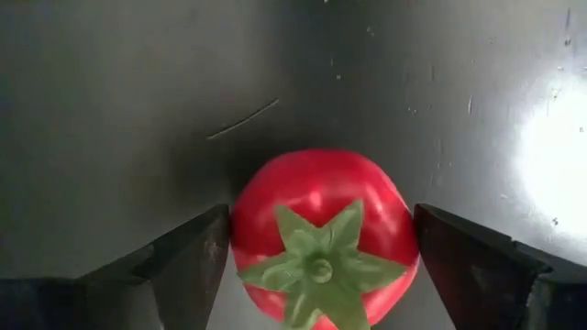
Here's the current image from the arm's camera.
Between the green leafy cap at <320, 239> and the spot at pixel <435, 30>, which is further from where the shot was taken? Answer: spot at pixel <435, 30>
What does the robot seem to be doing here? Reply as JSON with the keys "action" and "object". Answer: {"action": "grasping", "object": "red tomato"}
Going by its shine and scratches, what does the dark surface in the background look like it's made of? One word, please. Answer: Metal
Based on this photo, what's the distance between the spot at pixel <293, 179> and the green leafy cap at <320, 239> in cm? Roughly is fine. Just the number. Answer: 2
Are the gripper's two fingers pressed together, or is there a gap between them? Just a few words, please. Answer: Apart, with a gap
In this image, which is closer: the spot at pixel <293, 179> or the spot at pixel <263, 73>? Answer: spot at pixel <293, 179>
